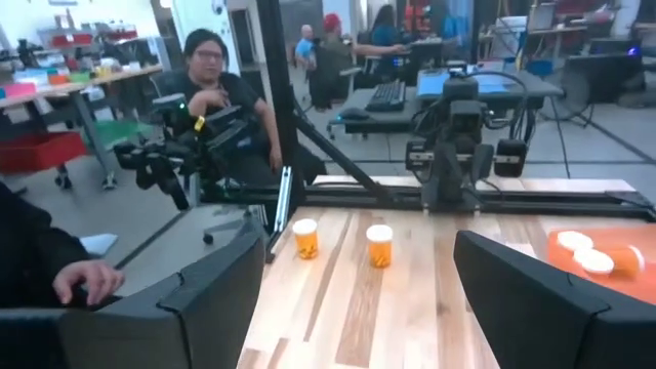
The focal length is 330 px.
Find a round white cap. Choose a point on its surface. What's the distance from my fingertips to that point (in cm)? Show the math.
Where the fingertips would meet: pixel (361, 242), depth ≈ 10.9 cm
Round white cap: pixel (572, 240), depth ≈ 51.4 cm
Ahead = object depth - fingertip depth = 51.4 - 10.9 = 40.5 cm
Right of the fingertips ≈ 37.2 cm
Down from the fingertips ≈ 6.7 cm
Distance = √(ahead² + right² + down²) = √(40.5² + 37.2² + 6.7²) = 55.4 cm
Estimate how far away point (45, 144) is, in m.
2.765
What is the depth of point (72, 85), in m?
3.034
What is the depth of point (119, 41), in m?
4.018
